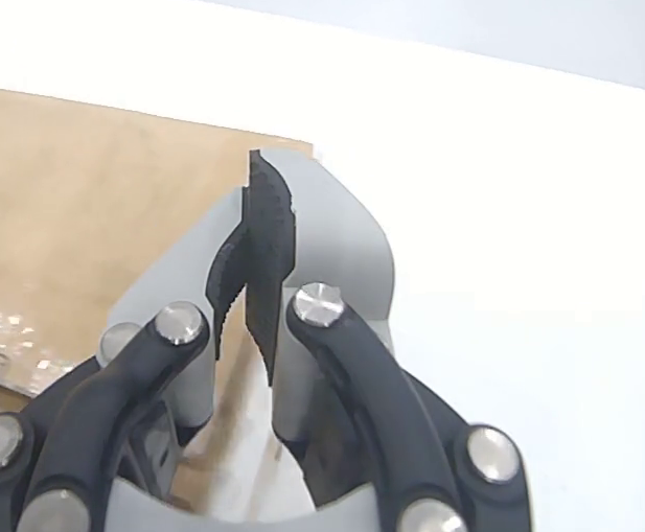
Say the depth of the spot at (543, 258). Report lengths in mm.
roughly 347 millimeters
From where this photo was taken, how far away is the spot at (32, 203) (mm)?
roughly 183 millimeters
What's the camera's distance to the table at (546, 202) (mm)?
roughly 364 millimeters
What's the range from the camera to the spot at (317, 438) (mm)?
roughly 93 millimeters
